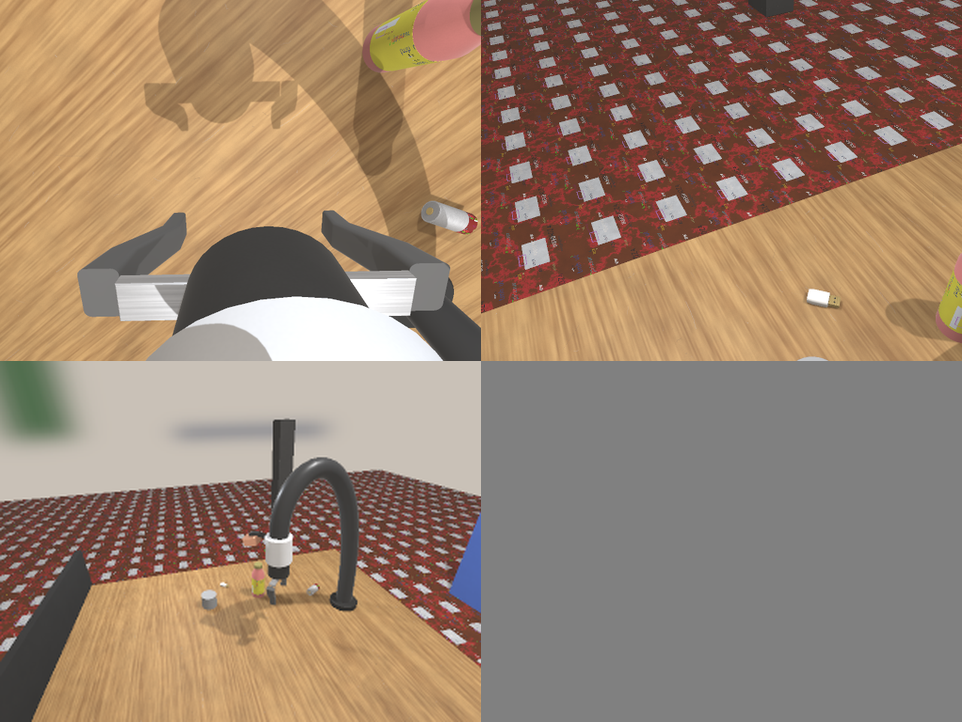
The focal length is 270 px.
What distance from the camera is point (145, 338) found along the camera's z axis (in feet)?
1.187

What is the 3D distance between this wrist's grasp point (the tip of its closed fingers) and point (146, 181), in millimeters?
178

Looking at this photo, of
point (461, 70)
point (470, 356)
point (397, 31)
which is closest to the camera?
point (397, 31)

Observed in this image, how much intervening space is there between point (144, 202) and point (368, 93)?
0.273 m

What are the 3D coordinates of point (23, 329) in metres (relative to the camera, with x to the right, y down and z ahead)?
(-0.282, 0.194, 0.350)

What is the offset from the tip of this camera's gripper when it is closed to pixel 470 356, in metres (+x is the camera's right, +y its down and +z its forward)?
(0.198, 0.131, 0.074)

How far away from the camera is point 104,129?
28.4 centimetres

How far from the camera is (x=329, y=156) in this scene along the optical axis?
30.2cm

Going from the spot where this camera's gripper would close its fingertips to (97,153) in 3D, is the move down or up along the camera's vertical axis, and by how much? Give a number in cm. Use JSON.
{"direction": "up", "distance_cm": 5.5}

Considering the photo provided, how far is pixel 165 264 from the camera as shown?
0.332 meters

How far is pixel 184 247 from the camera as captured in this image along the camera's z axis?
32.6 centimetres

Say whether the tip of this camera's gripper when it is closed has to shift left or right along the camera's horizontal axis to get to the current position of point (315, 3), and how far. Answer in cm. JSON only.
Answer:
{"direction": "right", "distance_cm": 6.4}

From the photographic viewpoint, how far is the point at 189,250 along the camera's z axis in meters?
0.328

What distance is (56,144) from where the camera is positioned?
0.287 metres

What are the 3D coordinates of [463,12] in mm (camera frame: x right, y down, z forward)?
(136, -103, 164)

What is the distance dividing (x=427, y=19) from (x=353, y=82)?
0.098 meters

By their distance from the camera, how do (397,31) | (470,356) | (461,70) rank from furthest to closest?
(461,70), (470,356), (397,31)

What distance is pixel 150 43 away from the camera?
0.866 ft

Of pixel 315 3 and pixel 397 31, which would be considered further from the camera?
pixel 315 3

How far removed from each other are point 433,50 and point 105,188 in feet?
1.065

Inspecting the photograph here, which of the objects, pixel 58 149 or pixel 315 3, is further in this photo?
pixel 58 149

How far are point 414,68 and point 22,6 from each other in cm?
38.8

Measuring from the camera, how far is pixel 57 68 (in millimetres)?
267

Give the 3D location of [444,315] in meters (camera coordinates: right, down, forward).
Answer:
(0.214, 0.142, 0.283)

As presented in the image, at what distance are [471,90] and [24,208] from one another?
509 mm

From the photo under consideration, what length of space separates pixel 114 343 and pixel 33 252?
160 millimetres
